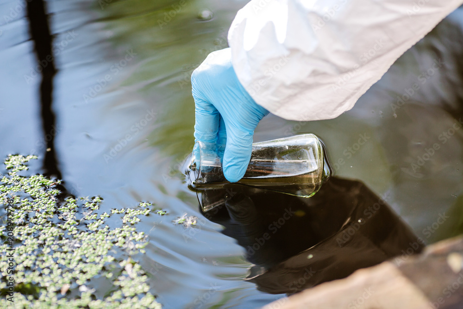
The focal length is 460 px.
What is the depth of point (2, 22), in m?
0.558
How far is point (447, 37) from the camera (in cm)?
53.6
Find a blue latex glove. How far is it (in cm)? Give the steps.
Pixel: (224, 112)
Edge pixels: (210, 53), (240, 178)
Apparent size = √((240 - 210)² + (178 - 53)²) = 129 px
Actual size ≈ 11.1 cm
Depth = focal length · actual size / apparent size = 460 · 11.1 / 129 = 39.6 cm
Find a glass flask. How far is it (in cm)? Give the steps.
Pixel: (265, 166)
Edge pixels: (183, 168), (327, 164)
Apparent size = √((327 - 183)² + (168 - 164)²) = 144 px
Actual size ≈ 13.5 cm
Depth = focal length · actual size / apparent size = 460 · 13.5 / 144 = 43.1 cm
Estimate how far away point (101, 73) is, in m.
0.515
